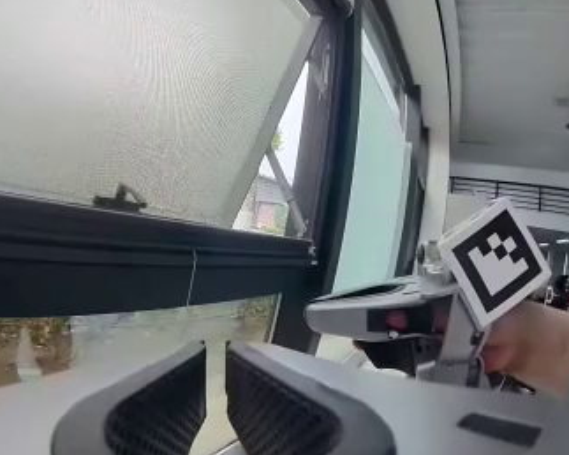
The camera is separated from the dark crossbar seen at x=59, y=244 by 20.6 centimeters.
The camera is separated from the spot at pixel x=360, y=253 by 145.3 centimeters.
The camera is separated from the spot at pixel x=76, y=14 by 30.5 centimeters.
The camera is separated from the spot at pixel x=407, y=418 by 5.9 centimeters.
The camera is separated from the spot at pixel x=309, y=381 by 7.8 centimeters.
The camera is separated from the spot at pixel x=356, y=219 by 129.9 centimeters.
